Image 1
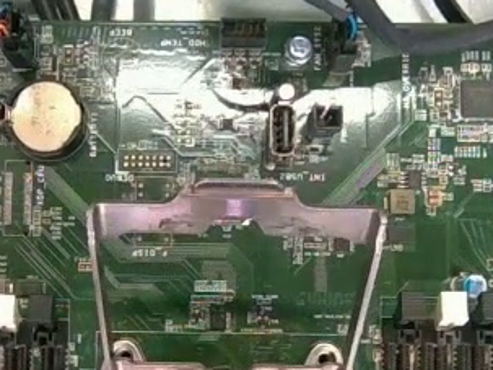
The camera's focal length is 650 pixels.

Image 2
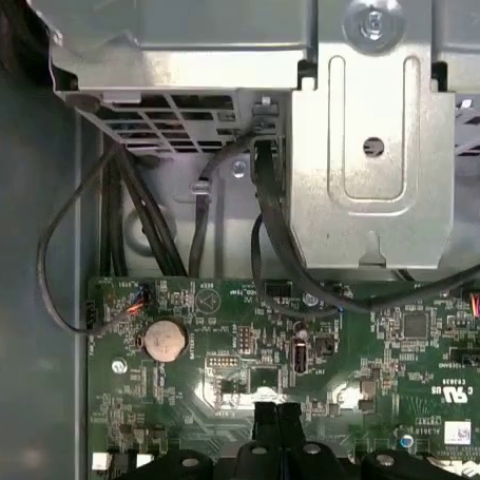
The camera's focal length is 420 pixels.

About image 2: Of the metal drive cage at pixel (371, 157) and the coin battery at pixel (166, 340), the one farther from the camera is the coin battery.
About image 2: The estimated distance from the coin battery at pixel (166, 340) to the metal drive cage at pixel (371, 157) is 5.1 inches.
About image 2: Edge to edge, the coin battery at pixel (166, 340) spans 0.8 inches.
